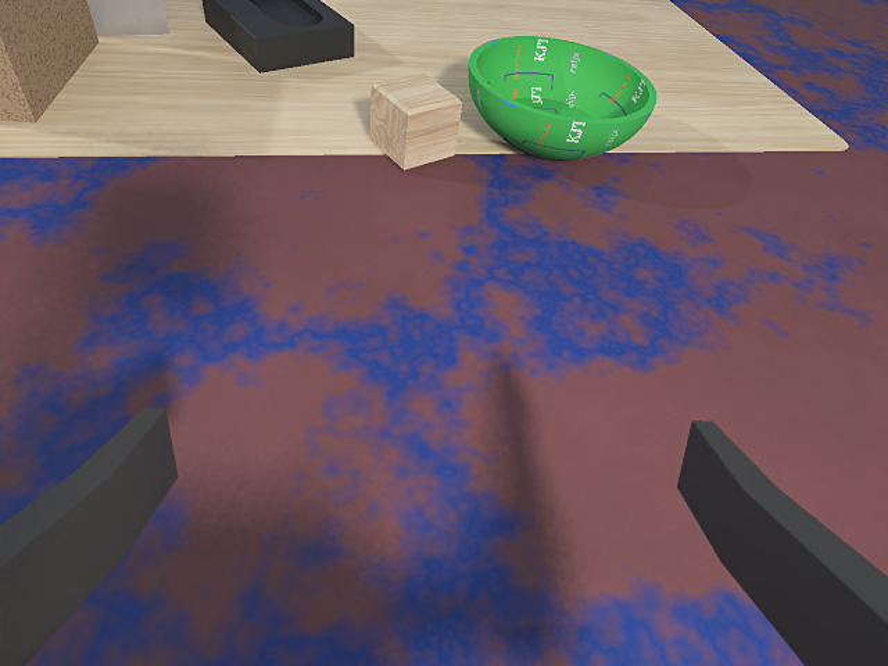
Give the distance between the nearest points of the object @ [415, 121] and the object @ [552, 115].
around 0.012 m
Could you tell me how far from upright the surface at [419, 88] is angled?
around 90 degrees
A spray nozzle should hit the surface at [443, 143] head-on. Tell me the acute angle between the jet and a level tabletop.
around 0 degrees
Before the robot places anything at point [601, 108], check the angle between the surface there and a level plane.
around 46 degrees
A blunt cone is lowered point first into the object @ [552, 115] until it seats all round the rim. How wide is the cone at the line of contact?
around 0.086 m
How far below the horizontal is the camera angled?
around 47 degrees
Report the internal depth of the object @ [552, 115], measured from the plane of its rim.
around 0.026 m
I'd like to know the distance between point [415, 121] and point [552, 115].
around 0.060 m
